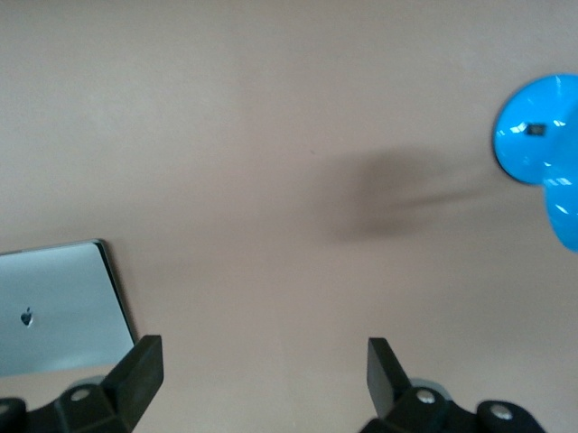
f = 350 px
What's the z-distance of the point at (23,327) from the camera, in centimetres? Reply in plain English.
Measured from the camera, the point at (23,327) is 56 centimetres away.
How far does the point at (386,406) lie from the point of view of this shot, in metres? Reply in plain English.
The point at (386,406) has a depth from the camera of 0.12 metres.
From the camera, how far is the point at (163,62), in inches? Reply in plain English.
The point at (163,62) appears at a camera distance of 18 inches.
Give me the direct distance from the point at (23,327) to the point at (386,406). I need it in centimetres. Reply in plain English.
In the real scene, the point at (23,327) and the point at (386,406) are separated by 65 centimetres, point to point.
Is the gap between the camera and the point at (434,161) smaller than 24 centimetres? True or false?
False
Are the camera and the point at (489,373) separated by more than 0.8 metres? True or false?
False
